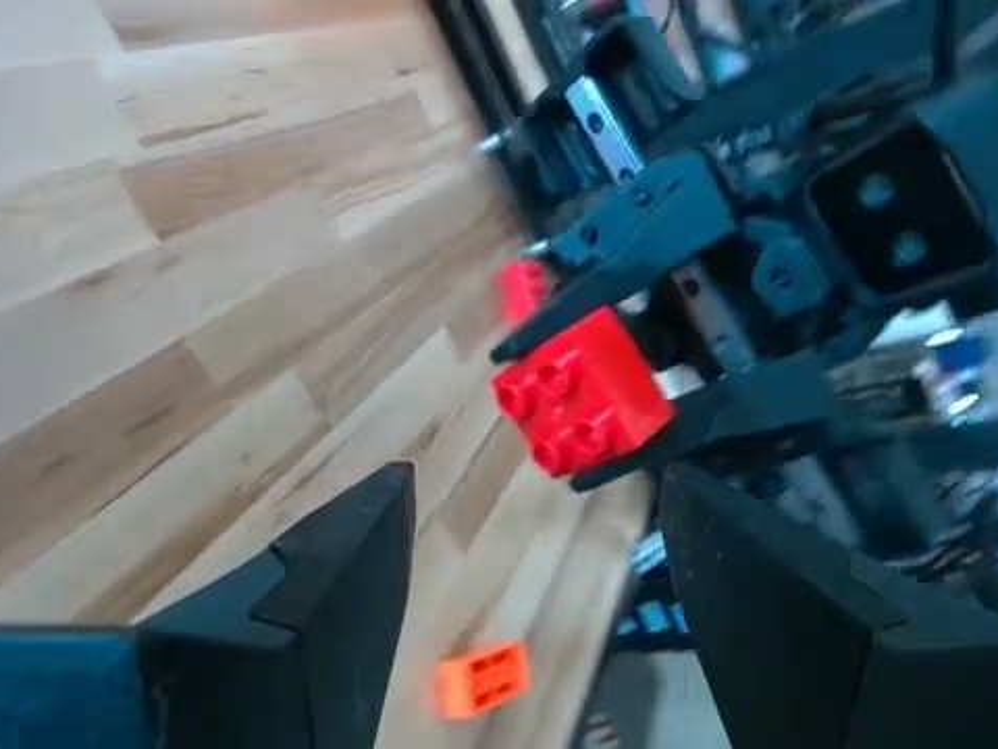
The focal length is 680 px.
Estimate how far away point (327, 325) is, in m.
0.407
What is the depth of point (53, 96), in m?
0.300
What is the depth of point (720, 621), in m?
0.086
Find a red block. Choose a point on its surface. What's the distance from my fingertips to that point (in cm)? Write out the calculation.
Where the fingertips would meet: pixel (551, 498), depth ~ 11.0 cm
Red block: pixel (583, 402), depth ~ 17.3 cm
Forward = object depth - fingertip depth = 17.3 - 11.0 = 6.3 cm
Right of the fingertips ~ 1.4 cm
Down from the fingertips ~ -1.3 cm
Distance = sqrt(forward**2 + right**2 + down**2) = sqrt(6.3**2 + 1.4**2 + (-1.3)**2) = 6.6 cm
